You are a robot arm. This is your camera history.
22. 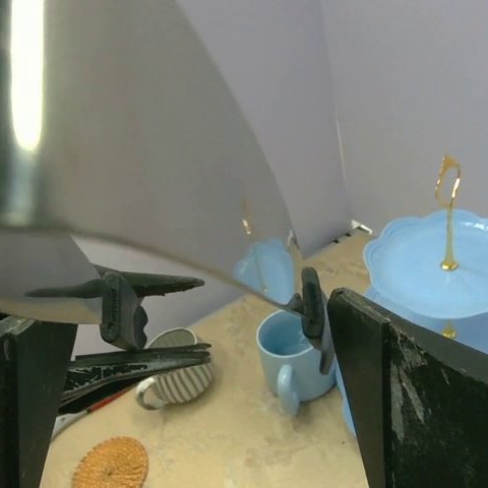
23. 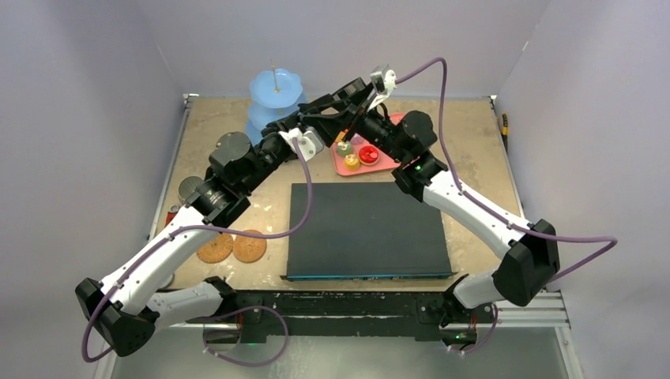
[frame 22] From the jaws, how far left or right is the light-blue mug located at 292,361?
Close to 10.7 centimeters to the right.

